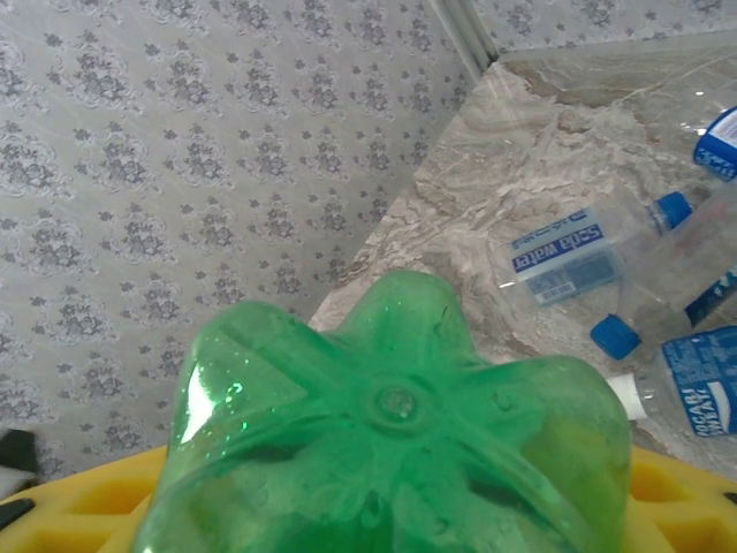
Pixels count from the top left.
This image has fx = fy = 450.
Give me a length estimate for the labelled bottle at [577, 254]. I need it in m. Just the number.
0.176
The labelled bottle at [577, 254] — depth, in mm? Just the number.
368
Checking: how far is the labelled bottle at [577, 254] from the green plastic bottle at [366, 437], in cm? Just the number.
35.4
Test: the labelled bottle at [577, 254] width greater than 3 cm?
Yes
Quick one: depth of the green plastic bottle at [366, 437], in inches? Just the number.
2.4
